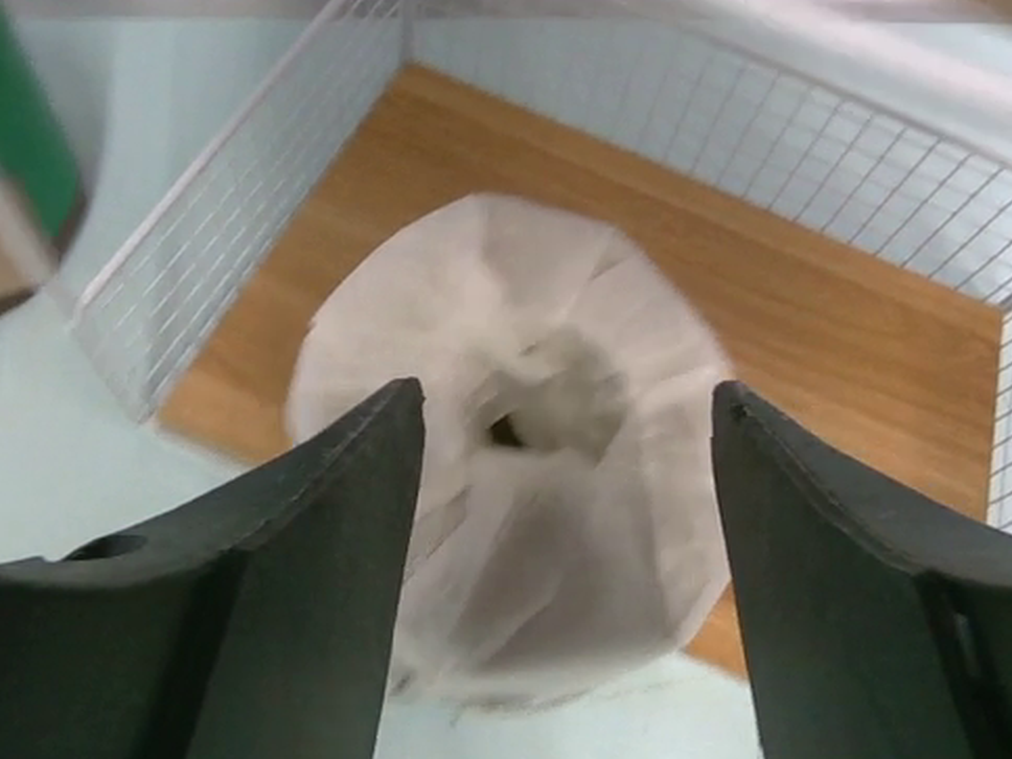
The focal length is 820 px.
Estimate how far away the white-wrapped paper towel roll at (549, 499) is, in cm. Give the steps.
Physical size ≈ 10.8 cm
Edges: (433, 212), (620, 673)
Size in the image = sqrt((620 - 433)^2 + (673 - 212)^2) = 497 px
Depth = focal length * physical size / size in the image = 820 * 10.8 / 497 = 17.8 cm
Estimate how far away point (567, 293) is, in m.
0.188
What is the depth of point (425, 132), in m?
0.347
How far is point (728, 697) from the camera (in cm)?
27.0
